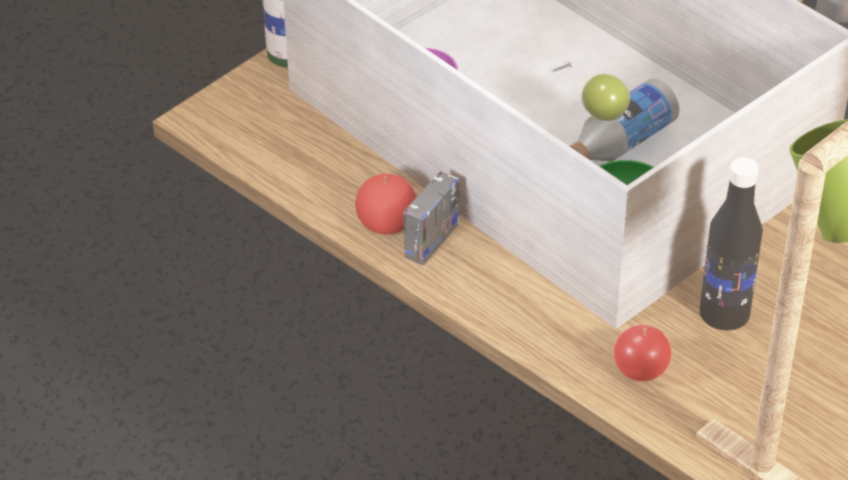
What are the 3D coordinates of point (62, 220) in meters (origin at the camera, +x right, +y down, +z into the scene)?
(-0.621, -0.034, 3.420)

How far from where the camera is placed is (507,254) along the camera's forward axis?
2427mm

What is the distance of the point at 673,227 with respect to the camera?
2.303 meters

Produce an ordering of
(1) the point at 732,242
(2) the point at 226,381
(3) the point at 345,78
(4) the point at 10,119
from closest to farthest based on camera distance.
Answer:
(1) the point at 732,242, (3) the point at 345,78, (2) the point at 226,381, (4) the point at 10,119

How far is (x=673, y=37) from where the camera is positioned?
2.629 metres

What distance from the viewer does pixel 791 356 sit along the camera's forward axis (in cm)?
203.9

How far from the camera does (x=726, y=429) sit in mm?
2208

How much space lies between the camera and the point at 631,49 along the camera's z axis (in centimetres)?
270.6

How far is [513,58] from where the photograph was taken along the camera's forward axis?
2695 millimetres

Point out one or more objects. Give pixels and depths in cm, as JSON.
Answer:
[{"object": "bottle", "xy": [632, 125], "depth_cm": 251.3}]

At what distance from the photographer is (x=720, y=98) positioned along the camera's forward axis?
2.617m

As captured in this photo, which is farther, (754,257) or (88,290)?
(88,290)

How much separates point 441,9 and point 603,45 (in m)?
0.235

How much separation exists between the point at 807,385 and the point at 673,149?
420mm

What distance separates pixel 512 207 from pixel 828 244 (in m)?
0.395

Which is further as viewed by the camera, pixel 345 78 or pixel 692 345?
pixel 345 78

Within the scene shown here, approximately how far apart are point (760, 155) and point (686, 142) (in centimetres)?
21.8

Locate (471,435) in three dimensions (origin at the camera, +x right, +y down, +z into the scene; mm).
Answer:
(73, 301, 3064)
